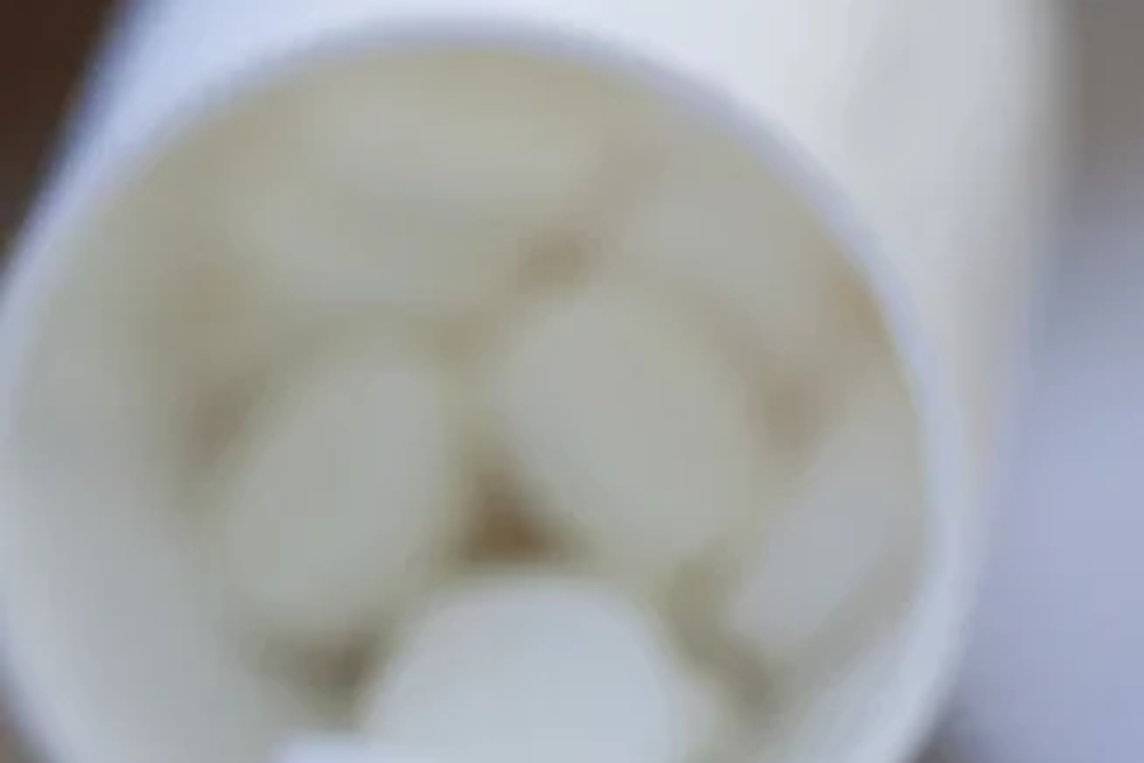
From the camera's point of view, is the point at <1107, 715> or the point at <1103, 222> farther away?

point at <1103, 222>

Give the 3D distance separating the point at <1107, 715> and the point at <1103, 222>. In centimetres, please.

6.5

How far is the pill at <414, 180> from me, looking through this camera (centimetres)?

18.5

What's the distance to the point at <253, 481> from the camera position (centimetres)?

17.9

